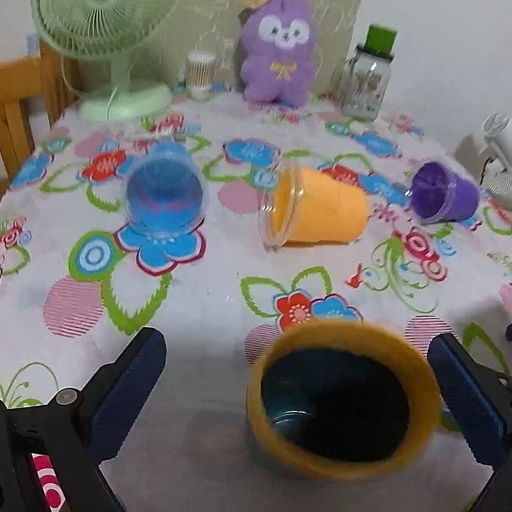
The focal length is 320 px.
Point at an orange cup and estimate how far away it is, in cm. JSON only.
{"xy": [310, 207], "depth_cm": 24.6}
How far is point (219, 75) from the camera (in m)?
0.56
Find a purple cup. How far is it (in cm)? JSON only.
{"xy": [432, 202], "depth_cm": 36.9}
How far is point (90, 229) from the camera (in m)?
0.25
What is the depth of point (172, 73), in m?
0.53
